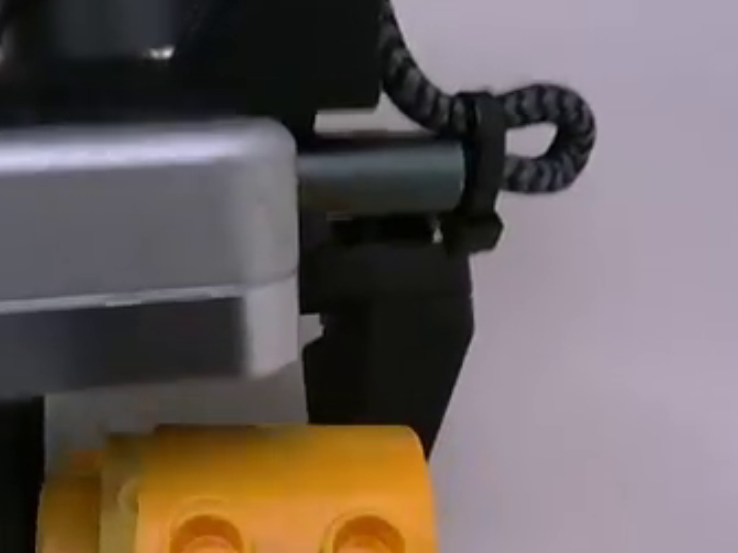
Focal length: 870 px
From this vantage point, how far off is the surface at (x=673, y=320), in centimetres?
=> 26 cm
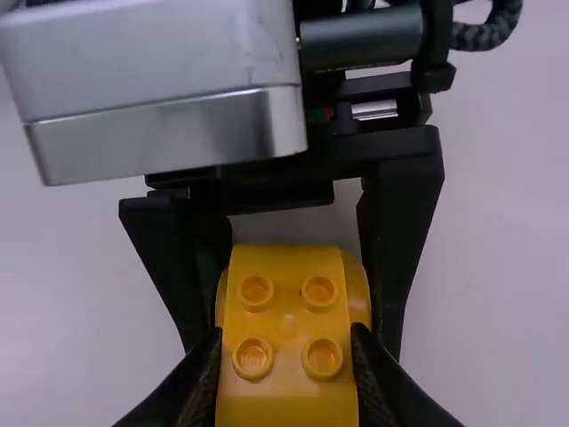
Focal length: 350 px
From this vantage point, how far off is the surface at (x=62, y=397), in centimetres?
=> 14 cm
